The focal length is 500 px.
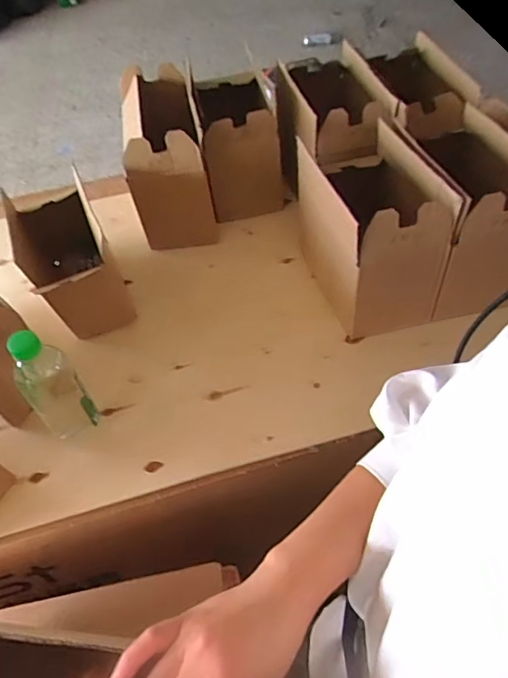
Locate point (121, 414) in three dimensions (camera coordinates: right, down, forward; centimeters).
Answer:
(-19.2, 10.9, 72.4)

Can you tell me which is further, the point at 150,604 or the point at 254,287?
the point at 254,287

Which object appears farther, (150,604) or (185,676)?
(150,604)

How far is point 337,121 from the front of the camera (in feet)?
2.560

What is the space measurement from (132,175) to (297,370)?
0.414 meters

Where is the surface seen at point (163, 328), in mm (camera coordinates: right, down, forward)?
(-147, -16, 812)

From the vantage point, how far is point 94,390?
0.745 metres

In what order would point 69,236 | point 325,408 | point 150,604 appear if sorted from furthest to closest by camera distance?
point 69,236
point 325,408
point 150,604

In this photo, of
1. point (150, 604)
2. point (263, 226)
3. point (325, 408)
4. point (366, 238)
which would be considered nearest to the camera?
point (150, 604)

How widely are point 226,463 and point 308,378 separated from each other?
0.177m

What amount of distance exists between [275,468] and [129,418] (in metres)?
0.221

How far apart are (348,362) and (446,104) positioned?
1.460ft

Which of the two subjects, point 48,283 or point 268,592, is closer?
point 268,592

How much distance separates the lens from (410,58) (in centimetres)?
87.9

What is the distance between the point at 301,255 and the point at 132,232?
341mm

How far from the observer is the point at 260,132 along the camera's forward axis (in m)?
0.819

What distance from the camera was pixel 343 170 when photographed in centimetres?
75.9

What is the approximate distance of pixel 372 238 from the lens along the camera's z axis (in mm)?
631

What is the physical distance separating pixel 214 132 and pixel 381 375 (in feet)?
1.473

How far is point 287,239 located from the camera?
0.937 meters

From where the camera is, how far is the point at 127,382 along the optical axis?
0.758 metres

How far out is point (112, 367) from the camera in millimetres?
771

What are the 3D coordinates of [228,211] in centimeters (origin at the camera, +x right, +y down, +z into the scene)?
(-4.9, -24.1, 94.6)
